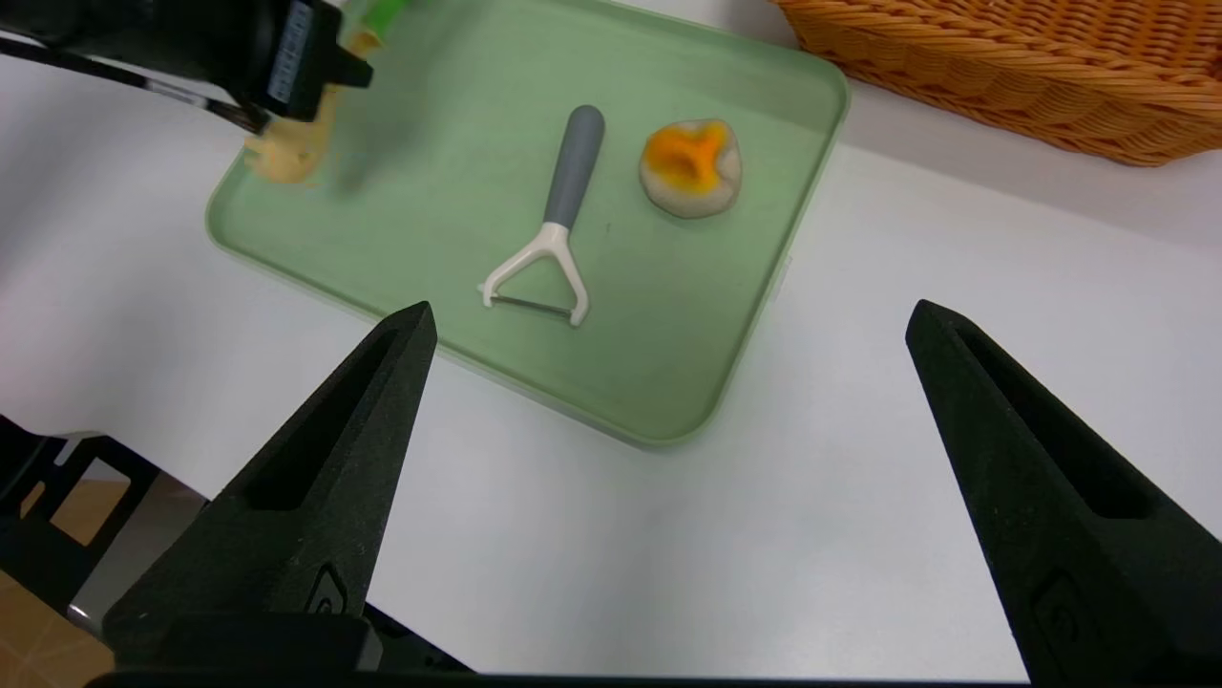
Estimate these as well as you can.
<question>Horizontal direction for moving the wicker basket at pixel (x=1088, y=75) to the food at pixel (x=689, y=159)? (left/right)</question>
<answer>Left.</answer>
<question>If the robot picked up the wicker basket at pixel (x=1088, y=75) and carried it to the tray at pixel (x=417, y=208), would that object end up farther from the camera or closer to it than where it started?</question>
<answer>Farther.</answer>
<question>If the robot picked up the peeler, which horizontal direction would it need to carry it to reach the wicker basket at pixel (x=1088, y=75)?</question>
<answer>Right.</answer>
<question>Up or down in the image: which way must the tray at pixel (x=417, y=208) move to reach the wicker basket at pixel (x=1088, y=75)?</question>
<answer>Up.</answer>
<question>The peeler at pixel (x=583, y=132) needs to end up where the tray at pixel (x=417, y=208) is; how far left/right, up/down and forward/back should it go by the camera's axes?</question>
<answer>Left by 0.113 metres, down by 0.042 metres and forward by 0.026 metres.</answer>
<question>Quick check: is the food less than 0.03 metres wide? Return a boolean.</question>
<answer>False</answer>
